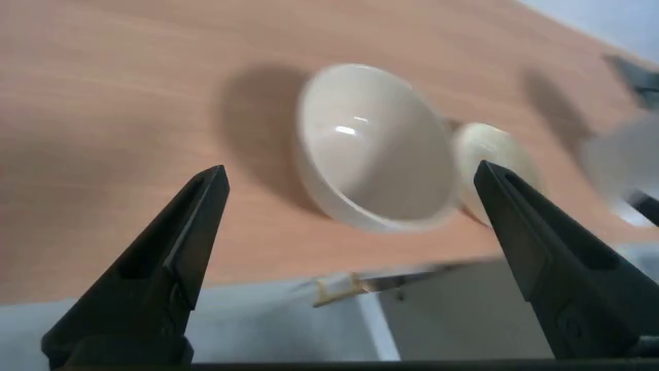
**If I'm looking through this camera, how far away is the bowl at (376, 144) in mm?**
Approx. 305 millimetres.

**If I'm looking through this camera, how far away is the dish at (512, 153) in mm?**
Approx. 441 millimetres.

**If I'm looking through this camera, how far away is the surface at (462, 136) in mm?**
Approx. 390 millimetres.

**If I'm looking through this camera, how far away is the surface at (280, 59) in mm?**
Approx. 329 millimetres.

**If I'm looking through this camera, how far away is the surface at (8, 57) in mm?**
Approx. 206 millimetres.

